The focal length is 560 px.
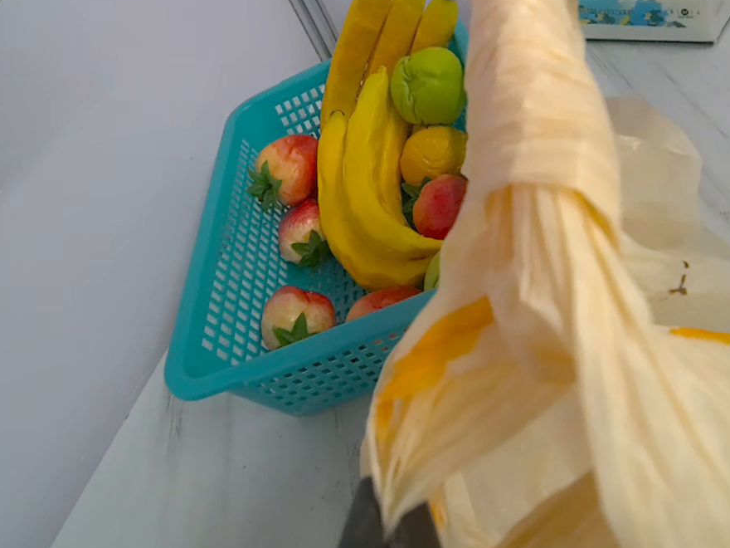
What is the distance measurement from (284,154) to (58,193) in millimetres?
197

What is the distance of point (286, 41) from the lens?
757mm

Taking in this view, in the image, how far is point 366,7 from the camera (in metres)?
0.475

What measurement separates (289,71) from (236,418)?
0.469 meters

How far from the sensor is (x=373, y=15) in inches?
18.86

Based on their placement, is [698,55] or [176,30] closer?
[698,55]

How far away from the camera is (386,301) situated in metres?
0.414

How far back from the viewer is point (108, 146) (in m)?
0.538

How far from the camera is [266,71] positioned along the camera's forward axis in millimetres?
721

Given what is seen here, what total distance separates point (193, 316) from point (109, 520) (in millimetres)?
178

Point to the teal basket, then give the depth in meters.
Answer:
(232, 288), 0.459 meters

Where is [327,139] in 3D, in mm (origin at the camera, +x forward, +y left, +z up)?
(512, 34, 119)

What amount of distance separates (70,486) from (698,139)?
0.593 metres

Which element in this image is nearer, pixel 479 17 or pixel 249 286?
pixel 479 17

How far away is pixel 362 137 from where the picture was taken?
0.477 metres

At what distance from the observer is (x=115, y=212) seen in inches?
21.54

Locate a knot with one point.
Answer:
[543, 115]

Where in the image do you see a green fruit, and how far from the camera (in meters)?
(425, 86), 0.461 meters

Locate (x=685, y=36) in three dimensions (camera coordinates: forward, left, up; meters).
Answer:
(0.499, -0.310, 0.214)

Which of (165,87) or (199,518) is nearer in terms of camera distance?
(199,518)
